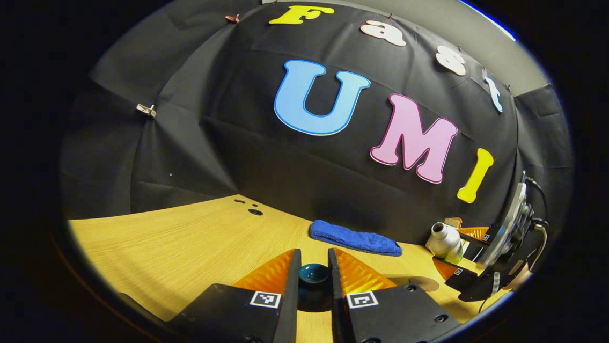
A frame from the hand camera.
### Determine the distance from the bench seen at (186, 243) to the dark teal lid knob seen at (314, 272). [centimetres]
25.1 centimetres

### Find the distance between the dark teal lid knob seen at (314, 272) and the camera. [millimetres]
109 millimetres

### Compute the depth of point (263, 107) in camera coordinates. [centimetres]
61.7 centimetres

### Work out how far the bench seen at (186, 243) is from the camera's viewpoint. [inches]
8.9 inches

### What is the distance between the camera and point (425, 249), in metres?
0.583 metres

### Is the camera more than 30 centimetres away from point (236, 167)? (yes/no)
Yes

